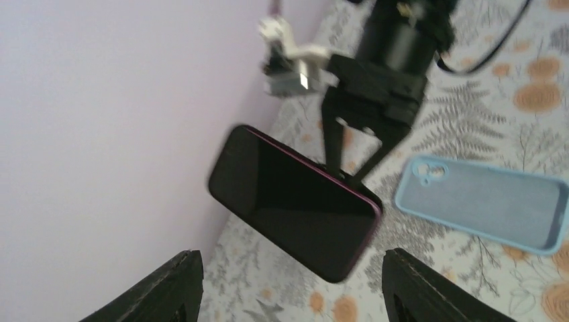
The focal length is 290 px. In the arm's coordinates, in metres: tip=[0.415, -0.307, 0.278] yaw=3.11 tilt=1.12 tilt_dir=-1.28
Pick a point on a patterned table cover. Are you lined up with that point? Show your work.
Patterned table cover: pixel (492, 120)
Spot straight below the gripper: (446, 321)
Offset right in the picture ≈ 0.109 m
Offset up in the picture ≈ 0.204 m
Picture right, in the arm's axes = (cos(yaw), sin(yaw)) = (cos(3.11), sin(3.11)) = (-1.000, 0.032)
Picture up, in the arm's axes = (-sin(yaw), cos(yaw)) = (-0.032, -1.000)
Move = offset right × picture right + offset up × picture up = 0.109 × (-1.000, 0.032) + 0.204 × (-0.032, -1.000) = (-0.116, -0.201) m
Goal = tip + move = (0.415, -0.307) + (-0.116, -0.201) = (0.299, -0.508) m
Length of the move = √((-0.116)² + (-0.201)²) = 0.232 m
Lined up (within 0.02 m)? 0.232 ≥ 0.02, so no
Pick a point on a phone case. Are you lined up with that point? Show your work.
Phone case: pixel (500, 204)
Spot straight below the gripper: (446, 321)
Offset right in the picture ≈ 0.081 m
Offset up in the picture ≈ 0.103 m
Picture right, in the arm's axes = (cos(yaw), sin(yaw)) = (cos(3.11), sin(3.11)) = (-1.000, 0.032)
Picture up, in the arm's axes = (-sin(yaw), cos(yaw)) = (-0.032, -1.000)
Move = offset right × picture right + offset up × picture up = 0.081 × (-1.000, 0.032) + 0.103 × (-0.032, -1.000) = (-0.084, -0.100) m
Goal = tip + move = (0.415, -0.307) + (-0.084, -0.100) = (0.331, -0.407) m
Length of the move = √((-0.084)² + (-0.100)²) = 0.131 m
Lined up (within 0.02 m)? 0.131 ≥ 0.02, so no
